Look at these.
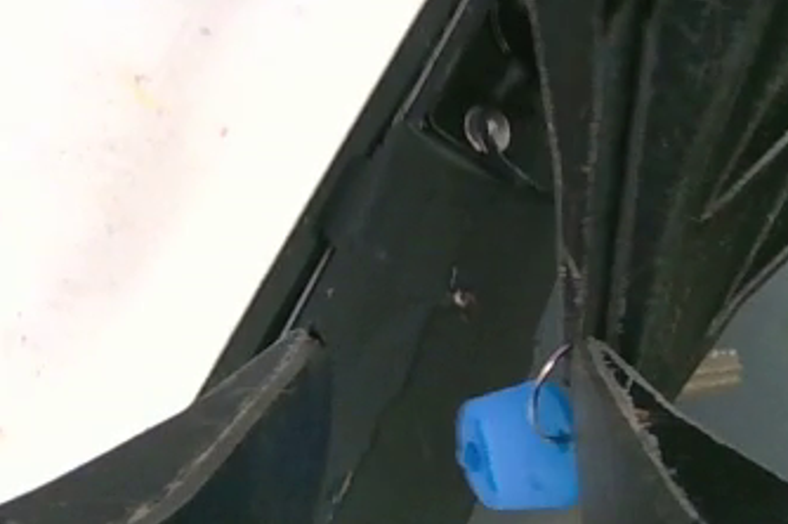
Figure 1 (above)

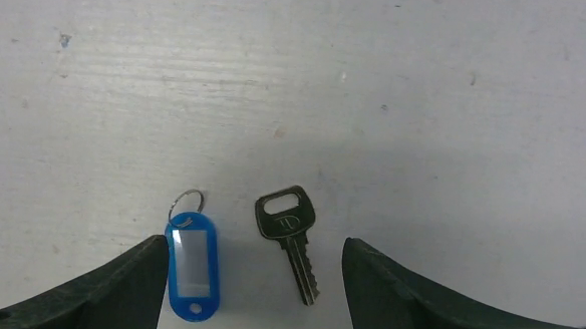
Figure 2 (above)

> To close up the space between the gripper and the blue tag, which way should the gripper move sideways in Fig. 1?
right
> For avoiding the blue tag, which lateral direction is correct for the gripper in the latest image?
right
